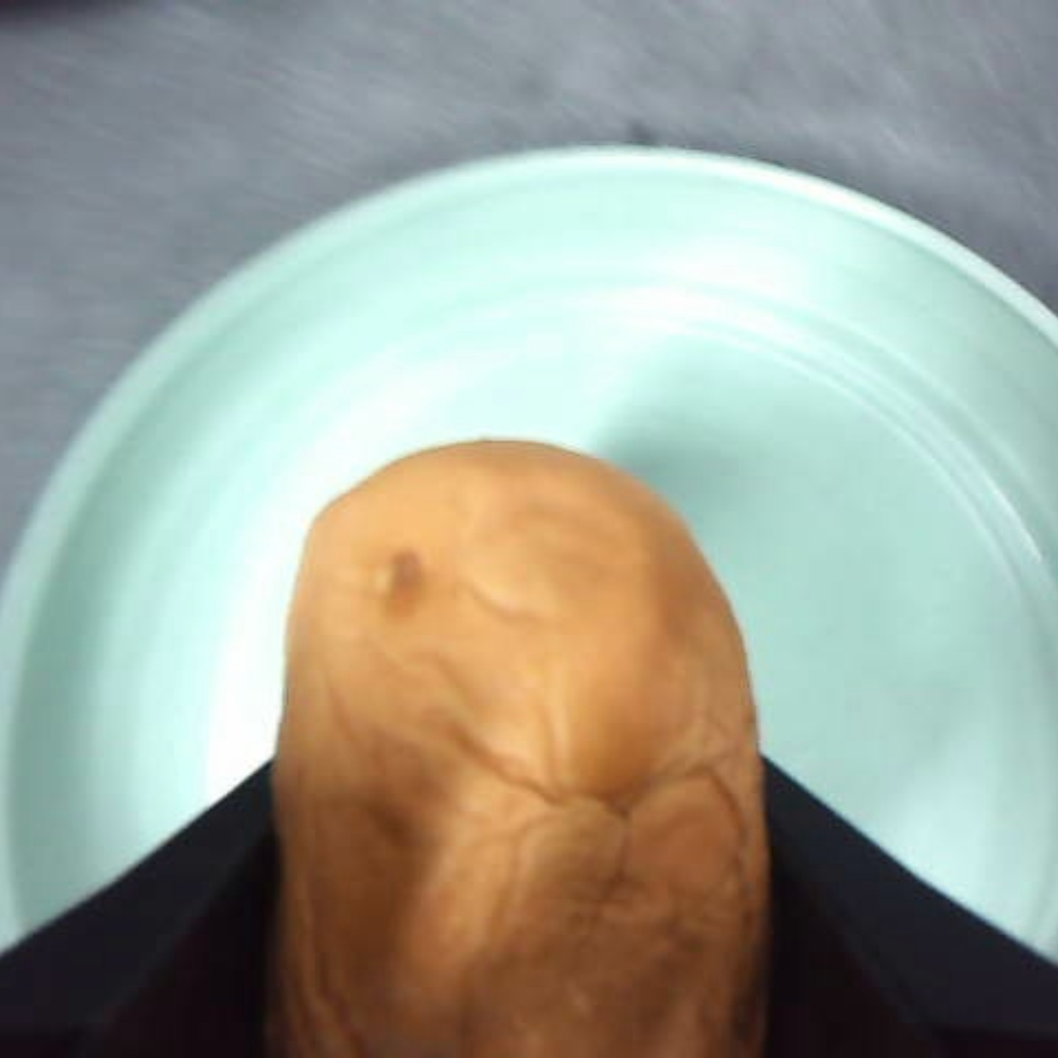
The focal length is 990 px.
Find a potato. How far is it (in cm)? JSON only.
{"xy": [523, 821], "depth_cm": 8.1}
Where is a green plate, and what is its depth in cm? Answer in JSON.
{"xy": [944, 519], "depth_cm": 16.9}
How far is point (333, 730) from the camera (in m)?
0.09
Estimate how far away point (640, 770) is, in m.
0.08
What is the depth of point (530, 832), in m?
0.08
